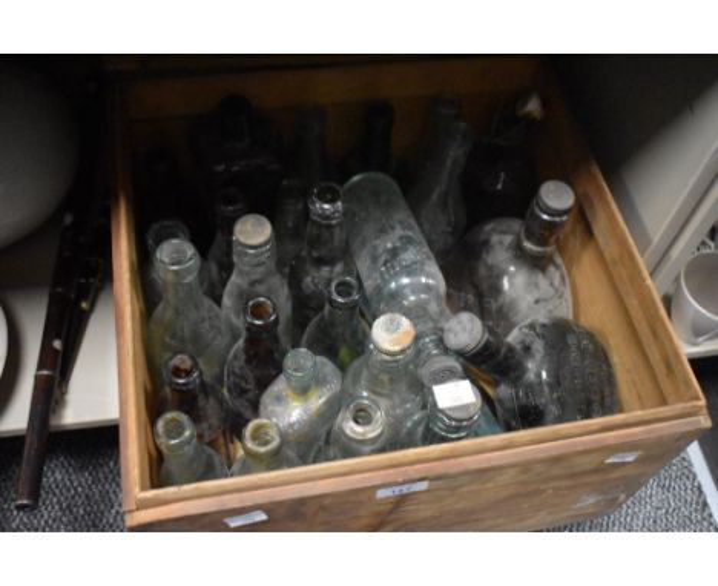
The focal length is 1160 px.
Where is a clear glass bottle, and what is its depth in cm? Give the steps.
Location: (539, 370)
Opposite edges: (444, 335), (617, 398)
Apparent size = √((617 - 444)² + (398 - 335)²) = 184 px
True size ≈ 15.1 cm
Depth = focal length × true size / apparent size = 1160 × 15.1 / 184 = 95.2 cm
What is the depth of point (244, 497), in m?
0.794
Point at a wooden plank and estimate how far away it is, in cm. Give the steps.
Location: (454, 491)
Opposite edges: (128, 523), (708, 422)
Apparent size = √((708 - 128)² + (523 - 422)²) = 589 px
True size ≈ 44.2 cm
Depth = focal length × true size / apparent size = 1160 × 44.2 / 589 = 87.0 cm
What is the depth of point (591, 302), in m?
0.994
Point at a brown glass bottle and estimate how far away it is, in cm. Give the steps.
Location: (252, 364)
Opposite edges: (235, 436), (267, 298)
Apparent size = √((267 - 235)² + (436 - 298)²) = 142 px
True size ≈ 11.4 cm
Depth = focal length × true size / apparent size = 1160 × 11.4 / 142 = 93.1 cm
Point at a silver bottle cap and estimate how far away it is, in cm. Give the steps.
Location: (464, 333)
Opposite edges: (448, 348), (477, 318)
Apparent size = √((477 - 448)² + (348 - 318)²) = 42 px
True size ≈ 3.2 cm
Depth = focal length × true size / apparent size = 1160 × 3.2 / 42 = 88.4 cm
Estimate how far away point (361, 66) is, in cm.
101.5
